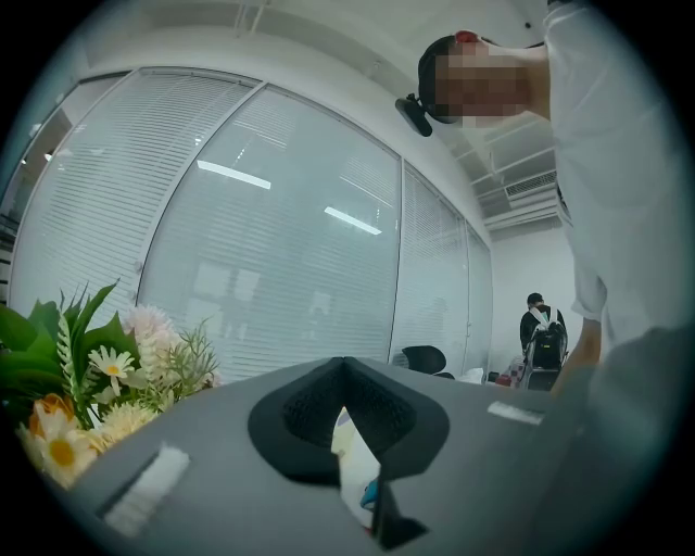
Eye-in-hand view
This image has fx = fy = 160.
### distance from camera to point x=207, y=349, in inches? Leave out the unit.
16.7

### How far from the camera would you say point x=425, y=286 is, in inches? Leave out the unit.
39.5

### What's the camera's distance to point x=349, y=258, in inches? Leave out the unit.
29.0

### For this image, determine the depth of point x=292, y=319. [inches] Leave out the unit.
23.3

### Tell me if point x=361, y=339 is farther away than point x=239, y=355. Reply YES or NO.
YES

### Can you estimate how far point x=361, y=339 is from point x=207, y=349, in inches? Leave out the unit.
24.1

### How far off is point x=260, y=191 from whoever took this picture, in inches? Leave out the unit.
22.2

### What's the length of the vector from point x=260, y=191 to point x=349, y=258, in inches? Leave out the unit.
18.6

